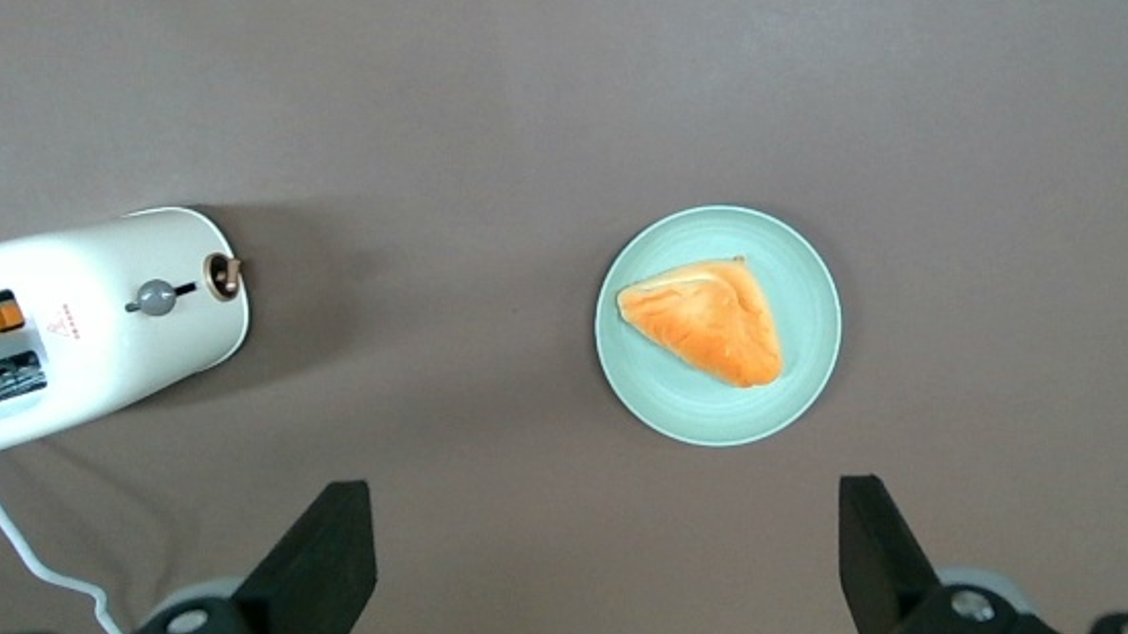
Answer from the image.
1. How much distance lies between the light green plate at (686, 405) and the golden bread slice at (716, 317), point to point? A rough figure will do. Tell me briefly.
About 91 millimetres, straight-line.
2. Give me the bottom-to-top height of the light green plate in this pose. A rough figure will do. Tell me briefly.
Its top is 17 millimetres up.
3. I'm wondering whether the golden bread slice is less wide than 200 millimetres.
yes
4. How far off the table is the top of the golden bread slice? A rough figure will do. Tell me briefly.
Its top is 45 millimetres up.
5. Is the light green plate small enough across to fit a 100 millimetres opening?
no
